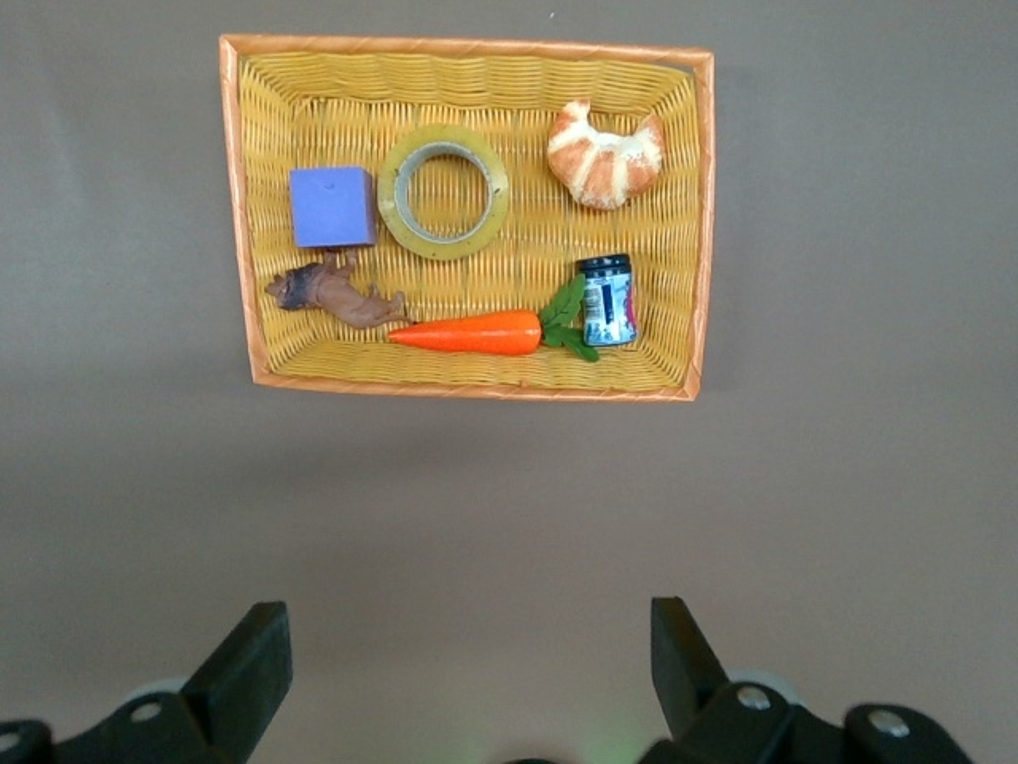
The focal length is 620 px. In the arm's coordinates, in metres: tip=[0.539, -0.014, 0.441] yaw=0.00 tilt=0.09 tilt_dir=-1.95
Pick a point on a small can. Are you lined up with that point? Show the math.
Small can: pixel (610, 317)
Where the gripper would land: (511, 359)
Error right in the image ≈ 0.088 m
Error up in the image ≈ 0.039 m
Image right, in the arm's axes = (cos(yaw), sin(yaw)) = (cos(0.00), sin(0.00)) = (1.000, 0.000)
Image up, in the arm's axes = (-sin(yaw), cos(yaw)) = (0.000, 1.000)
Move = error right × image right + error up × image up = 0.088 × (1.000, 0.000) + 0.039 × (0.000, 1.000) = (0.088, 0.039) m
Goal = tip + move = (0.539, -0.014) + (0.088, 0.039) = (0.627, 0.025) m
Distance to move = √(0.088² + 0.039²) = 0.096 m
Lined up (within 0.02 m)? 0.096 ≥ 0.02, so no
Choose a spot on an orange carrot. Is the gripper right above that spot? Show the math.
Orange carrot: pixel (506, 333)
Where the gripper would land: (511, 359)
Error right in the image ≈ -0.004 m
Error up in the image ≈ 0.024 m
Image right, in the arm's axes = (cos(yaw), sin(yaw)) = (cos(0.00), sin(0.00)) = (1.000, 0.000)
Image up, in the arm's axes = (-sin(yaw), cos(yaw)) = (0.000, 1.000)
Move = error right × image right + error up × image up = -0.004 × (1.000, 0.000) + 0.024 × (0.000, 1.000) = (-0.004, 0.024) m
Goal = tip + move = (0.539, -0.014) + (-0.004, 0.024) = (0.535, 0.010) m
Distance to move = √((-0.004)² + 0.024²) = 0.024 m
Lined up (within 0.02 m)? 0.024 ≥ 0.02, so no
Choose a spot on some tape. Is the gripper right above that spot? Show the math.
Tape: pixel (433, 142)
Where the gripper would land: (511, 359)
Error right in the image ≈ -0.061 m
Error up in the image ≈ 0.187 m
Image right, in the arm's axes = (cos(yaw), sin(yaw)) = (cos(0.00), sin(0.00)) = (1.000, 0.000)
Image up, in the arm's axes = (-sin(yaw), cos(yaw)) = (0.000, 1.000)
Move = error right × image right + error up × image up = -0.061 × (1.000, 0.000) + 0.187 × (0.000, 1.000) = (-0.061, 0.187) m
Goal = tip + move = (0.539, -0.014) + (-0.061, 0.187) = (0.478, 0.173) m
Distance to move = √((-0.061)² + 0.187²) = 0.197 m
Lined up (within 0.02 m)? 0.197 ≥ 0.02, so no
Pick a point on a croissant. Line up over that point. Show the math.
Croissant: pixel (606, 167)
Where the gripper would land: (511, 359)
Error right in the image ≈ 0.083 m
Error up in the image ≈ 0.164 m
Image right, in the arm's axes = (cos(yaw), sin(yaw)) = (cos(0.00), sin(0.00)) = (1.000, 0.000)
Image up, in the arm's axes = (-sin(yaw), cos(yaw)) = (0.000, 1.000)
Move = error right × image right + error up × image up = 0.083 × (1.000, 0.000) + 0.164 × (0.000, 1.000) = (0.083, 0.164) m
Goal = tip + move = (0.539, -0.014) + (0.083, 0.164) = (0.622, 0.150) m
Distance to move = √(0.083² + 0.164²) = 0.184 m
Lined up before the move (within 0.02 m)? 0.184 ≥ 0.02, so no
